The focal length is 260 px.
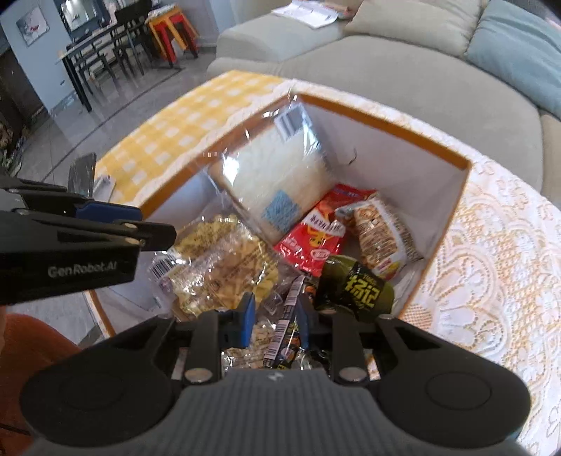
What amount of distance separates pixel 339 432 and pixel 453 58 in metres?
0.898

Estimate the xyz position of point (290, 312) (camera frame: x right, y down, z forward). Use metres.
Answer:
(0.011, 0.061, 0.206)

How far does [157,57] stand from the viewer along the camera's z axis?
2153 millimetres

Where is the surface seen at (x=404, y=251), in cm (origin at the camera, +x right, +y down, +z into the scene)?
(12.1, 1.4, 23.0)

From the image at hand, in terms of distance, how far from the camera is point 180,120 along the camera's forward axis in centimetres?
50.8

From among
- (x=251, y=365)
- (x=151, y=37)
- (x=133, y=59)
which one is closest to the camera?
(x=251, y=365)

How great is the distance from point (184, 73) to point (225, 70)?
150.4 cm

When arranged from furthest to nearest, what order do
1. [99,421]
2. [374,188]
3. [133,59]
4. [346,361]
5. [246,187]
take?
1. [133,59]
2. [374,188]
3. [246,187]
4. [346,361]
5. [99,421]

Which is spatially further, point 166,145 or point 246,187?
point 166,145

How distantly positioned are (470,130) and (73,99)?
4.322 meters

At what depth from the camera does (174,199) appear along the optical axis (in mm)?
234

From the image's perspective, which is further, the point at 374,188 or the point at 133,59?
the point at 133,59

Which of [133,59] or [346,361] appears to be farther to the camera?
[133,59]

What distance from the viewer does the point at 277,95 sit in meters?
0.488

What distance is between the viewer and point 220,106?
19.85 inches

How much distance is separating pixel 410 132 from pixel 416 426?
0.790 feet

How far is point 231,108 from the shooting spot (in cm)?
49.2

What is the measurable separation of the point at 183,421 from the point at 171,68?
2.695 meters

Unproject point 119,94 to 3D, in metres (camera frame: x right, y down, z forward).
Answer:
(-1.567, -1.414, 1.988)

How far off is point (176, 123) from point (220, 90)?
0.144 meters

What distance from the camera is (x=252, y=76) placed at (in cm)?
57.1

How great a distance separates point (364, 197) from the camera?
0.971 feet

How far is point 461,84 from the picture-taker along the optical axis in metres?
0.440
